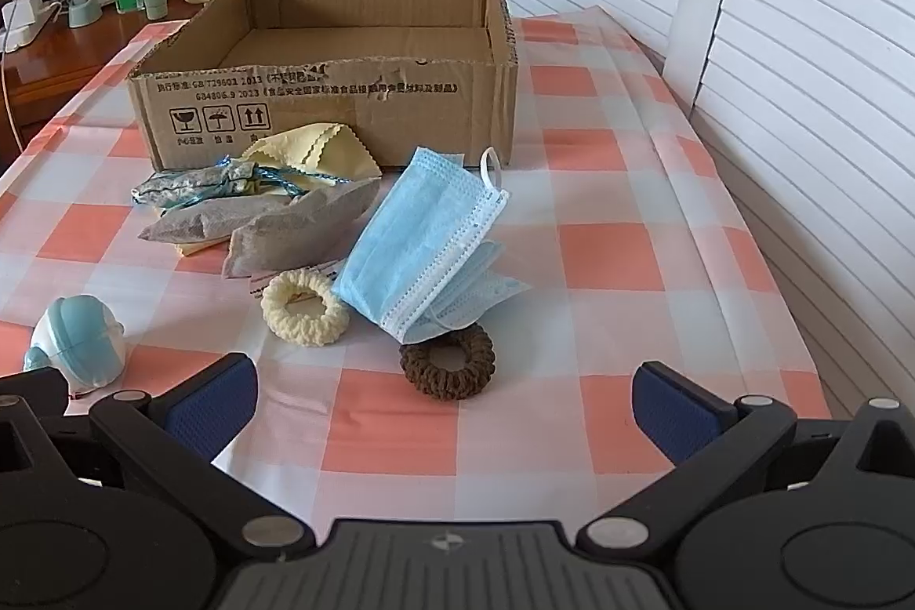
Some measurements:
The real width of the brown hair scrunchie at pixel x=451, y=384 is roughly 4.1 cm.
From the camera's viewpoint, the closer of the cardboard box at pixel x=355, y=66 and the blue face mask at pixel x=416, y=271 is the blue face mask.
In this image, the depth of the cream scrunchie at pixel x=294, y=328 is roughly 26.6 cm.
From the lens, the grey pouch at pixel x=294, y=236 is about 28.6 cm away.
